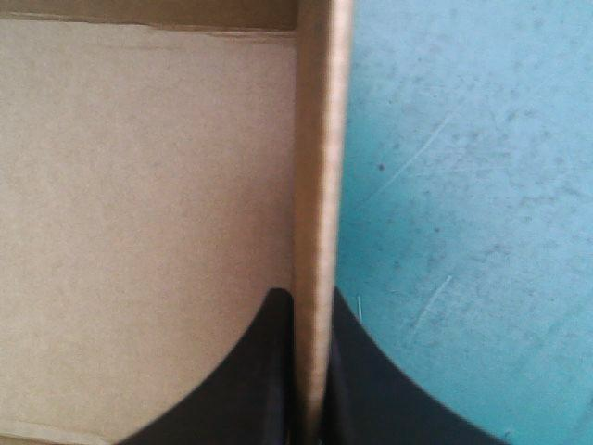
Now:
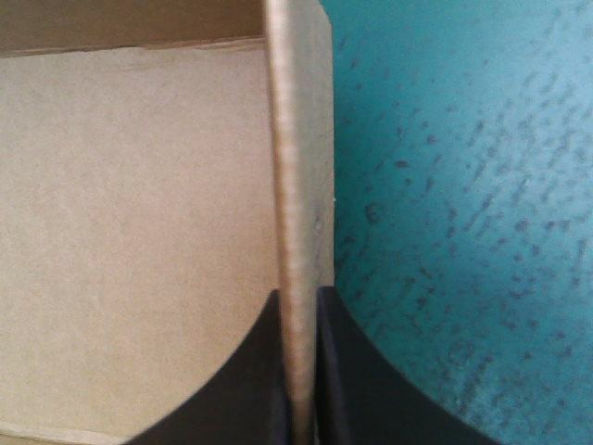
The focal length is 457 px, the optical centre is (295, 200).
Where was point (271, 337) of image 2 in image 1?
on the gripper
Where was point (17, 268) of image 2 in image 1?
out of view
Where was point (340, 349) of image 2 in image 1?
on the gripper
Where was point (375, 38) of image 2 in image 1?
out of view
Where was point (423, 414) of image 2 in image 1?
on the gripper
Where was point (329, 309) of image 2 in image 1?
on the gripper
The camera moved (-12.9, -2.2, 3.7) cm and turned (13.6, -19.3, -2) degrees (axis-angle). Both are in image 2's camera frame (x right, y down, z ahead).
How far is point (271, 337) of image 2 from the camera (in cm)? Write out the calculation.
In image 1: it moves with the camera, so can't triangulate
Depth by eye ≈ 9.2 cm
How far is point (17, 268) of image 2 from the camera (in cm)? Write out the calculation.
In image 1: out of view, so can't triangulate
Depth by eye ≈ 20.7 cm
